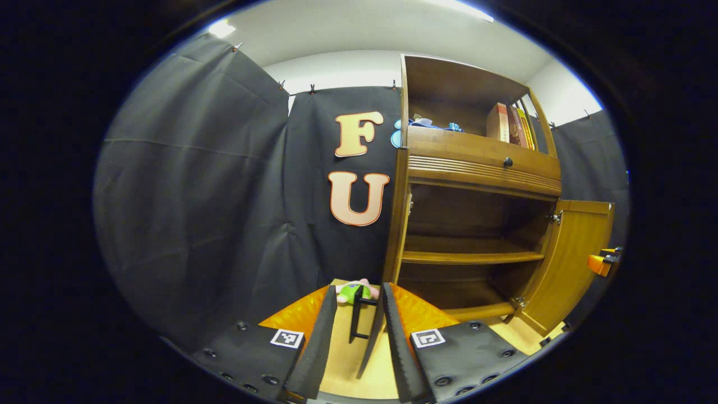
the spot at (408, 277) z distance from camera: 32 inches
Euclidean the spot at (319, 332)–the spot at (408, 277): 34 inches
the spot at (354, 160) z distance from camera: 39 inches
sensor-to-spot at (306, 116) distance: 42 inches
